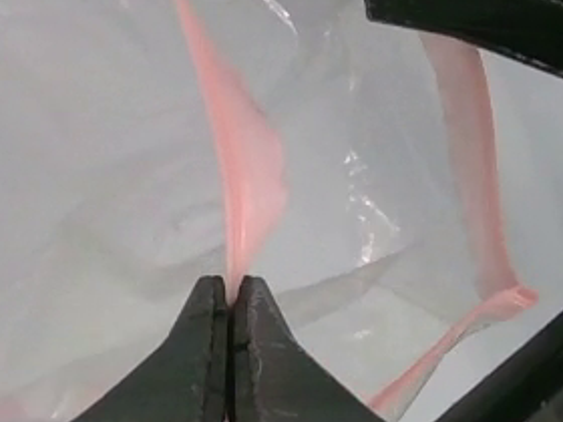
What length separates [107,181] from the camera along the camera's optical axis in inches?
15.31

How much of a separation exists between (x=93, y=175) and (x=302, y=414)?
320 millimetres

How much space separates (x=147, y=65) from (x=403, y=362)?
21.9 centimetres

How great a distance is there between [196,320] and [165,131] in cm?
29.1

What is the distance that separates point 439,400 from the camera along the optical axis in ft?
1.536

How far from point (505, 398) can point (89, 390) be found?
26.1 centimetres

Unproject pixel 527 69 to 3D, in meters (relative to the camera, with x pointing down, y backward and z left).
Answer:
(-0.084, -0.471, -0.145)

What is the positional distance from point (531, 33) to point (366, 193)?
0.206 meters

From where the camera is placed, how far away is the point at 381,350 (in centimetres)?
44.6

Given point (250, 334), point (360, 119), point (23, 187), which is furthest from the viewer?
point (360, 119)

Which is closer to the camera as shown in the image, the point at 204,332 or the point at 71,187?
the point at 204,332

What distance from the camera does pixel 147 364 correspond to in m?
0.100

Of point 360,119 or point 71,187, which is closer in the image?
point 71,187

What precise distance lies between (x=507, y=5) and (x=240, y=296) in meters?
0.147

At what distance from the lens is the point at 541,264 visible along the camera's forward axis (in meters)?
0.492

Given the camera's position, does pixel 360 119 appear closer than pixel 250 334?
No

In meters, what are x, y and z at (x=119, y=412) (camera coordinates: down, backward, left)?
(0.022, -0.084, 0.017)

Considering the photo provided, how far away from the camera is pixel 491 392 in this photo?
0.488 m

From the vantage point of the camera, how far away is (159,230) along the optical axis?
0.396 metres

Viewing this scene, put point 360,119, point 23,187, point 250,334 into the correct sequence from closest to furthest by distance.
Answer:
point 250,334 < point 23,187 < point 360,119

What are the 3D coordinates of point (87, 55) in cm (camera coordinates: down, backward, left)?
(-7.8, -38.7, 9.7)

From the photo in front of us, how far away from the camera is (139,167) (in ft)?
1.292

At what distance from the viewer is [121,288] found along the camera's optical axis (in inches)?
15.46
